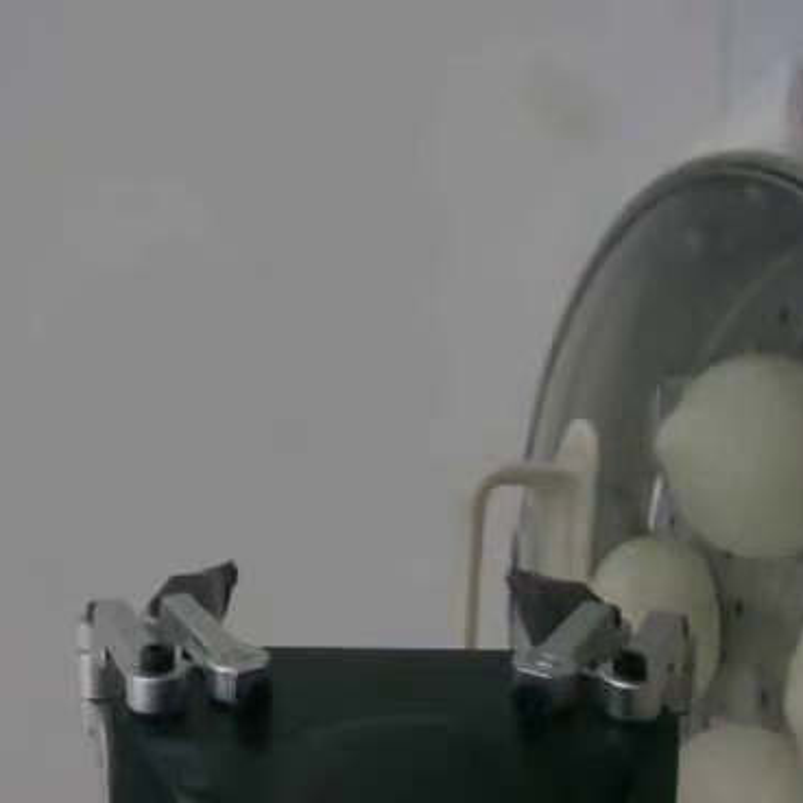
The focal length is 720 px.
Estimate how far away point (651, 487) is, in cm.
36.5
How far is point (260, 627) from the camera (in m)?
0.570
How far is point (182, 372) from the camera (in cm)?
57.4
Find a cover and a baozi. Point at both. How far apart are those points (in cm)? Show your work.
Cover: pixel (736, 262), depth: about 28.8 cm
Baozi: pixel (758, 448), depth: about 27.4 cm
Gap across the image: about 7.4 cm
Depth gap = 28.8 - 27.4 = 1.4 cm
Total distance = sqrt(gap across the image^2 + depth gap^2) = sqrt(7.4^2 + 1.4^2) = 7.5 cm
